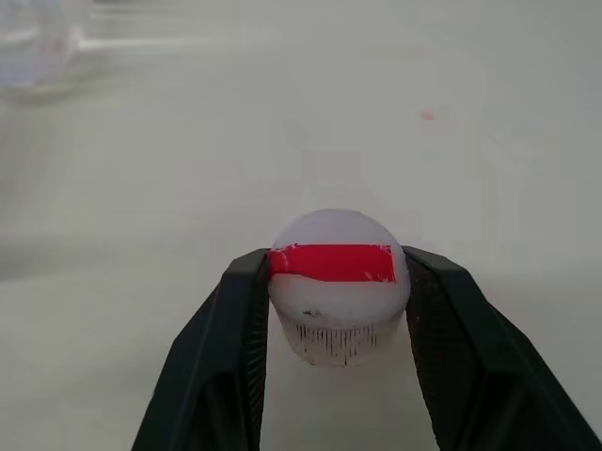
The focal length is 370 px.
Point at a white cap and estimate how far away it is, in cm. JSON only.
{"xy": [339, 315], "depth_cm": 7.9}
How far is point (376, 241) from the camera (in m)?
0.09
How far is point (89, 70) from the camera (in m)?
0.19
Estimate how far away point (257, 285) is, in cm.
7.6
